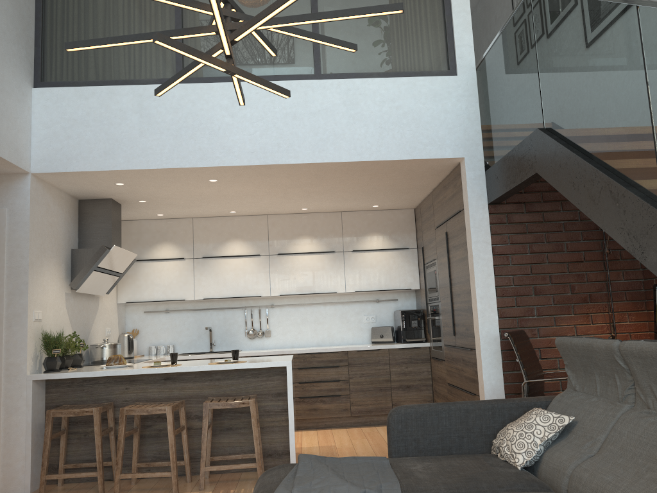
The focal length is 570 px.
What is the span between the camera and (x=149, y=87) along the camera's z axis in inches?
181

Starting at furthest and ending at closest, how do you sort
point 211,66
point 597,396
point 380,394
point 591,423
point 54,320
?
point 380,394, point 54,320, point 597,396, point 591,423, point 211,66

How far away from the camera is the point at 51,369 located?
4424 millimetres

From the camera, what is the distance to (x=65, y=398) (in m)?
4.46

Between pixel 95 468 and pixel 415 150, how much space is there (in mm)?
3546

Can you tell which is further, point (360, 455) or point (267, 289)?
point (267, 289)

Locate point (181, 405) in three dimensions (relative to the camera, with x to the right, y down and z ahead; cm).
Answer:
(-109, 118, 421)

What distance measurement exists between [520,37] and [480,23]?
4.69 m

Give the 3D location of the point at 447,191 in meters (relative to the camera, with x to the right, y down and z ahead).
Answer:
(1.09, -0.50, 5.20)

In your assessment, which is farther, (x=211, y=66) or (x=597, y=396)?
(x=597, y=396)

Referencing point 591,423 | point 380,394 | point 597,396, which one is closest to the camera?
point 591,423

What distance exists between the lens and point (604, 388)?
272 cm

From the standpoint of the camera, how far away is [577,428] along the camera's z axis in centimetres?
268

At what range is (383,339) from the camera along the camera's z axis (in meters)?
6.58

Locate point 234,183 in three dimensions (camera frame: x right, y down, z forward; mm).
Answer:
(-844, -562, 5111)

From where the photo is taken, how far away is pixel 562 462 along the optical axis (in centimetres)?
252

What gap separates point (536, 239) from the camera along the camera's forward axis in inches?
180

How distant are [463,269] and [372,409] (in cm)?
213

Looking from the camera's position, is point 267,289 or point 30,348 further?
point 267,289

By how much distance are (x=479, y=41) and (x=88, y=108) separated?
582cm

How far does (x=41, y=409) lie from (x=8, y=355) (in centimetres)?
48

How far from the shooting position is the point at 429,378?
618cm

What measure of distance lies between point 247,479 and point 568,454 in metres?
2.51
